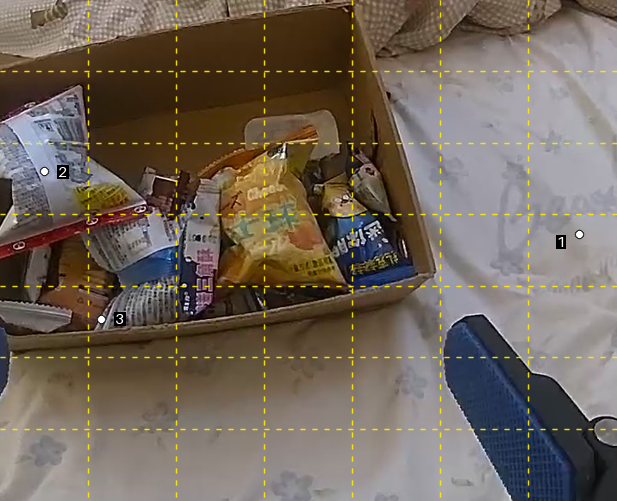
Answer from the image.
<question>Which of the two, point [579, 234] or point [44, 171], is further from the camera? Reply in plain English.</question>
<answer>The farther one is point [579, 234].</answer>
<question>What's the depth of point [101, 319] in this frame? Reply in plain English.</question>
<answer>Depth: 0.320 m.</answer>
